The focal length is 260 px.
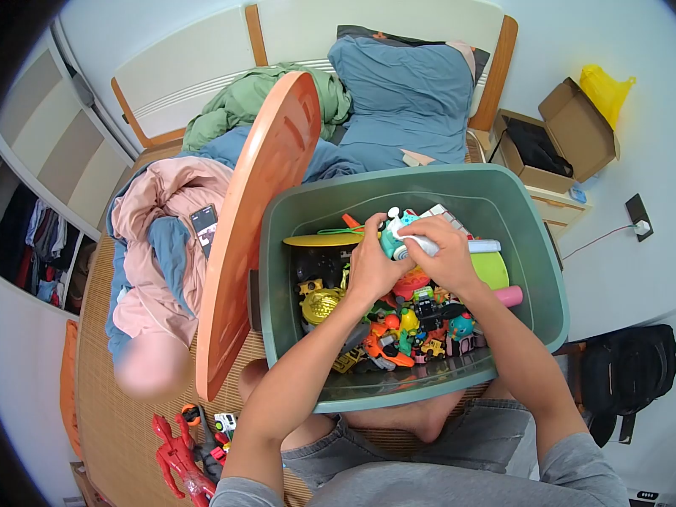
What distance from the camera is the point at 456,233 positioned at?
0.315 m

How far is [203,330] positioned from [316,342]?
0.476ft

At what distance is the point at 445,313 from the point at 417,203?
0.795ft

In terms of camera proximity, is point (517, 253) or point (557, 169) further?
point (557, 169)

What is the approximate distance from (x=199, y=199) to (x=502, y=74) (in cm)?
98.0

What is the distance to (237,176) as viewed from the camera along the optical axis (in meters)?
0.248

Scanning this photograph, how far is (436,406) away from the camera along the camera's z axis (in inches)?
18.67

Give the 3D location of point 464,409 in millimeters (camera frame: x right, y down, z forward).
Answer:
(282, 359, 465)

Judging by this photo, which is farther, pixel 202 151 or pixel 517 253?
pixel 202 151

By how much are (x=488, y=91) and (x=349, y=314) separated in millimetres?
847

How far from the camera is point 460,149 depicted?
2.233 feet

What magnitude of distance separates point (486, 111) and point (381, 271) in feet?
2.536

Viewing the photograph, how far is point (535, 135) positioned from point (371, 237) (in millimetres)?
794

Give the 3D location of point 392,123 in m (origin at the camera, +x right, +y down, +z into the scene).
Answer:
(0.151, -0.386, 0.688)

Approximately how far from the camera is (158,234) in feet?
1.765

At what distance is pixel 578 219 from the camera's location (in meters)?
0.644

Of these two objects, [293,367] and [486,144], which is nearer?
[293,367]

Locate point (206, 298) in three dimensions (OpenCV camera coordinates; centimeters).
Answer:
(-15.4, 5.0, 27.2)

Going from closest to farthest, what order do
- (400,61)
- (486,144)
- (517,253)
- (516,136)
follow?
(517,253) < (400,61) < (516,136) < (486,144)

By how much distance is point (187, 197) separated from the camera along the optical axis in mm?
594

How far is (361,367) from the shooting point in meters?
0.543

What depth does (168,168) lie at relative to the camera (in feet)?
1.784

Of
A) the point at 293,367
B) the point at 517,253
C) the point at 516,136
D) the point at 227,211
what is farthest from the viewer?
the point at 516,136
